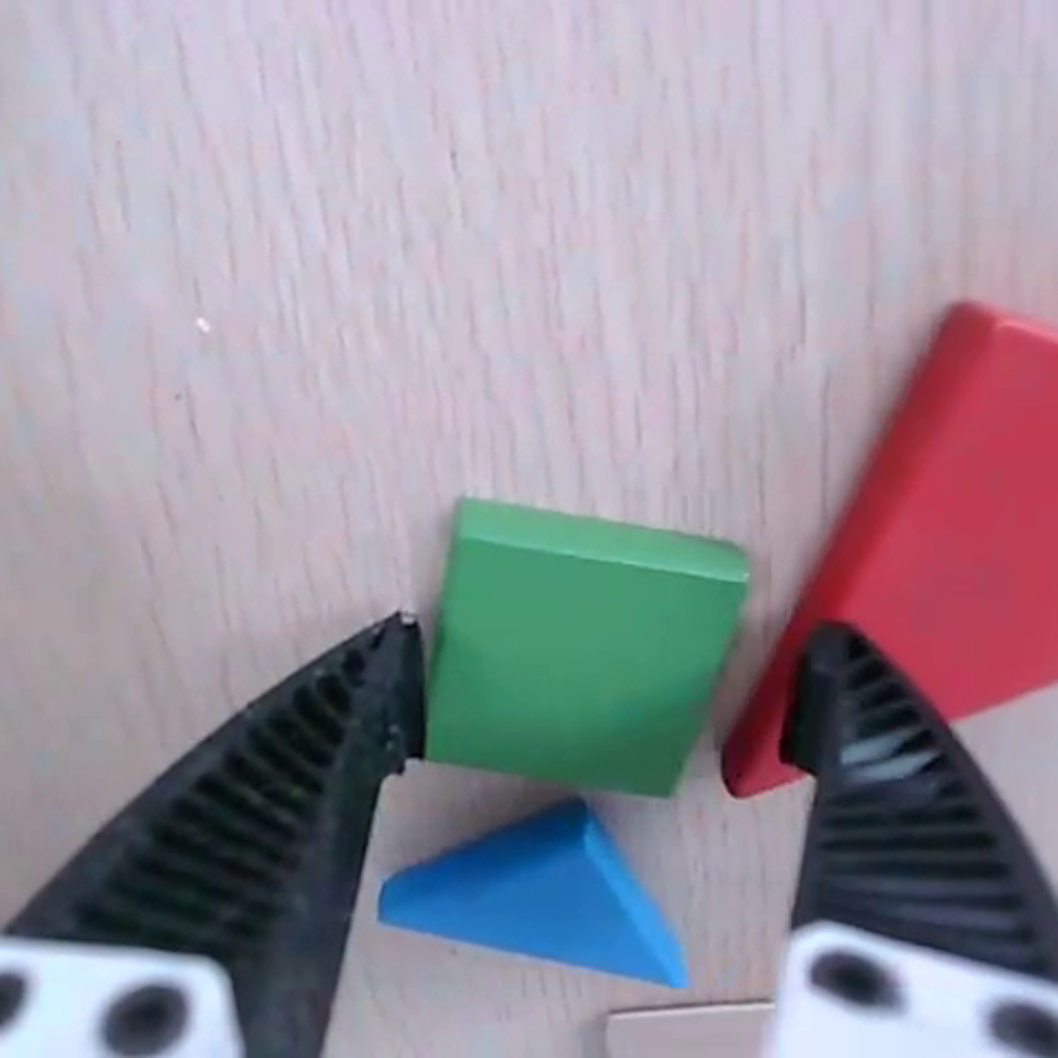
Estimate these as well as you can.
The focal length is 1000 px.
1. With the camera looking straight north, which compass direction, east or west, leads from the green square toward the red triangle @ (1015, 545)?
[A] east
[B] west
A
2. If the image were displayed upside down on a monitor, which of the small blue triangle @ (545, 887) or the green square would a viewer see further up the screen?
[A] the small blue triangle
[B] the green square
A
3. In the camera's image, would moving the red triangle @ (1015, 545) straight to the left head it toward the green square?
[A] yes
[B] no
A
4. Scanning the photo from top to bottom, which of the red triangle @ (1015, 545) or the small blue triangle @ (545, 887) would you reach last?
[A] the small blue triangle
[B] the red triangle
A
